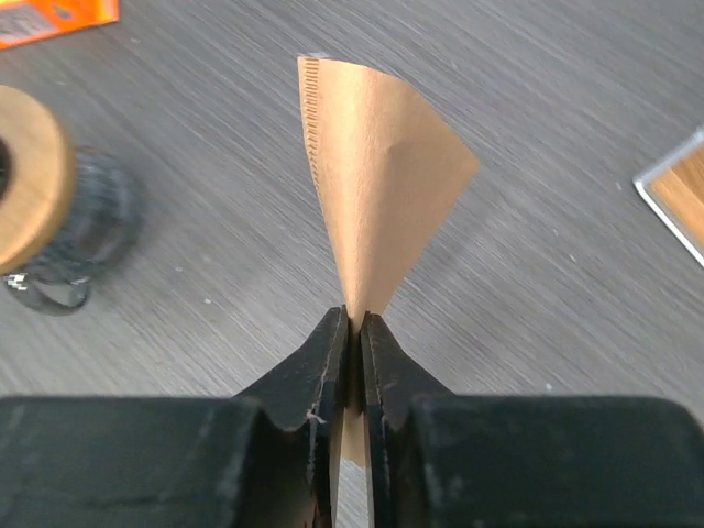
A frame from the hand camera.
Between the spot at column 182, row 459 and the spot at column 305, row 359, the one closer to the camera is the spot at column 182, row 459.
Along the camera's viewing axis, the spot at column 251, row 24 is 402 millimetres out.
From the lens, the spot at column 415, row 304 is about 339 millimetres away.
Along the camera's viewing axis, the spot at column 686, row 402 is 305 millimetres out.
